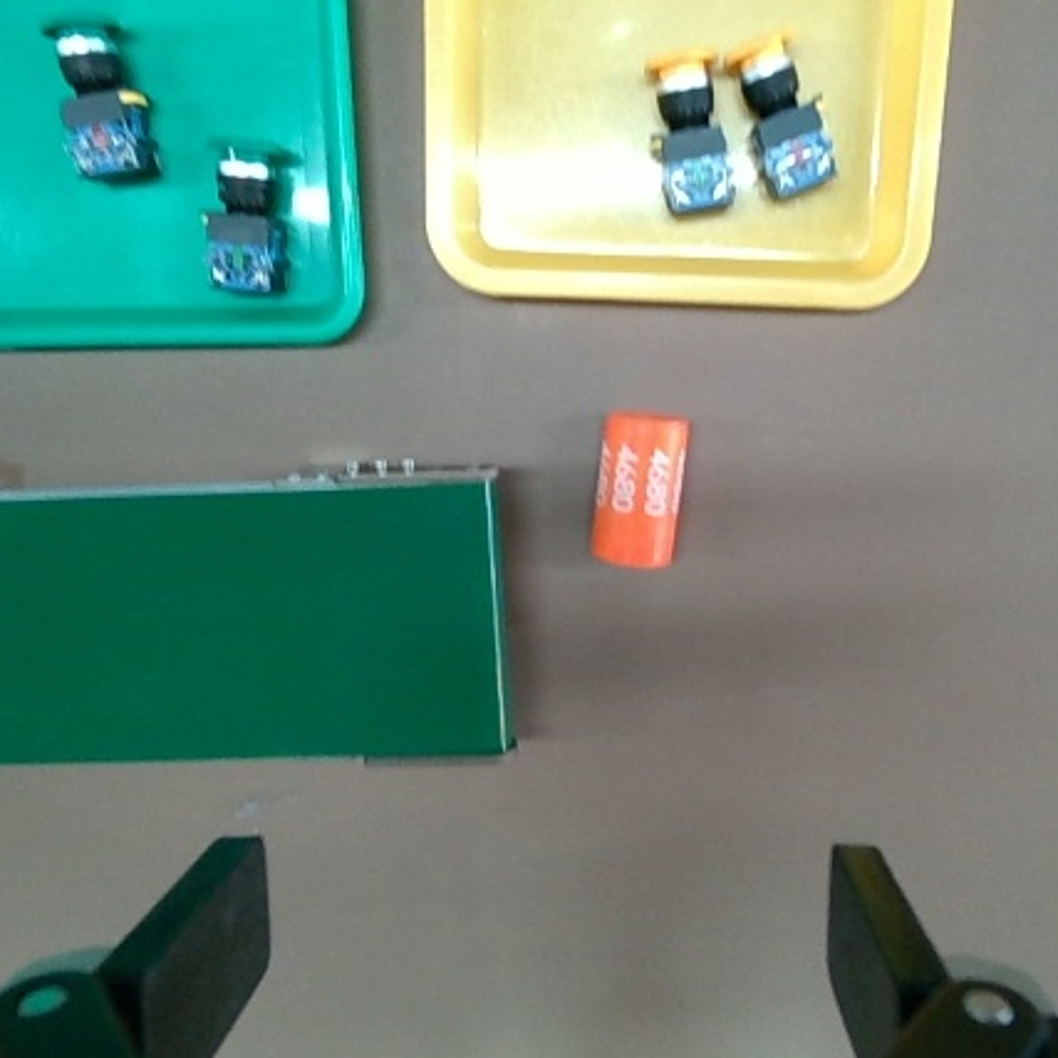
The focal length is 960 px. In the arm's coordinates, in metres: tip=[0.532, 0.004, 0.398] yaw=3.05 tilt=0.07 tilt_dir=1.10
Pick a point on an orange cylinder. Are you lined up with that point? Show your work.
Orange cylinder: at (645, 442)
Spot straight below the gripper: (611, 509)
Error right in the image ~ 0.019 m
Error up in the image ~ 0.038 m
Image right, in the arm's axes = (cos(yaw), sin(yaw)) = (cos(3.05), sin(3.05)) = (-0.996, 0.091)
Image up, in the arm's axes = (-sin(yaw), cos(yaw)) = (-0.091, -0.996)
Move = error right * image right + error up * image up = 0.019 * (-0.996, 0.091) + 0.038 * (-0.091, -0.996) = (-0.022, -0.036) m
New position = tip + move = (0.532, 0.004) + (-0.022, -0.036) = (0.510, -0.032) m
Distance to move = sqrt((-0.022)**2 + (-0.036)**2) = 0.042 m
Lined up (within 0.02 m)? 0.042 >= 0.02, so no
